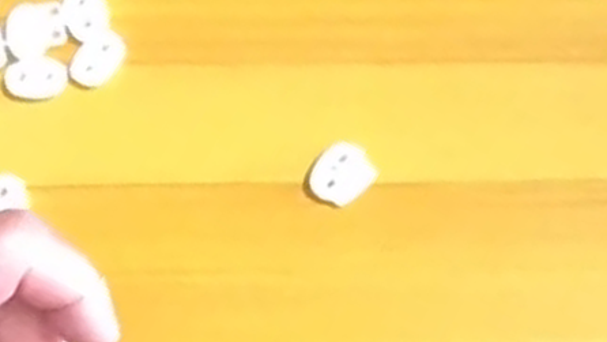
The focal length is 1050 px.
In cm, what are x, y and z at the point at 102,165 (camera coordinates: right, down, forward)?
(-7.4, -0.2, 39.1)

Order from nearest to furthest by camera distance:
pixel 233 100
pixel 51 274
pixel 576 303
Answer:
pixel 51 274
pixel 576 303
pixel 233 100

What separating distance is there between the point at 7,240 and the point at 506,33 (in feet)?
0.72

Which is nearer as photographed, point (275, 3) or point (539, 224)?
point (539, 224)

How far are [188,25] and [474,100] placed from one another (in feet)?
0.37

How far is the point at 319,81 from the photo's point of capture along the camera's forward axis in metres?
0.40

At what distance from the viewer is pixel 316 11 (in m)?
0.41

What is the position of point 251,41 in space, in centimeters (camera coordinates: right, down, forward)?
(-2.0, -5.0, 40.6)

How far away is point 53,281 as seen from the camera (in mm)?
266

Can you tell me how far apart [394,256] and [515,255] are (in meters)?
0.04

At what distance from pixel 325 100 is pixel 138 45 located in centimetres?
7.6

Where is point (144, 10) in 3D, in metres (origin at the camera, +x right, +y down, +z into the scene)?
(-0.062, -0.063, 0.410)

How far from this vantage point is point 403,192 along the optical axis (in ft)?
1.25

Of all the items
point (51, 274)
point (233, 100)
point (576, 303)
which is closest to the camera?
point (51, 274)

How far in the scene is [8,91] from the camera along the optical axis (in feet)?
1.32

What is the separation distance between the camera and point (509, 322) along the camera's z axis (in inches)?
14.18

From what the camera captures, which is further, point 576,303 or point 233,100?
point 233,100

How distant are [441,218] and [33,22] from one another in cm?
17.4

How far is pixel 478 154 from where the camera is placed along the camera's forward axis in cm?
38.5

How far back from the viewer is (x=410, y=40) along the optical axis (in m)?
0.40

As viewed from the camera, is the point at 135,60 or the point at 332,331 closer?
the point at 332,331

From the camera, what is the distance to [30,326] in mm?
287
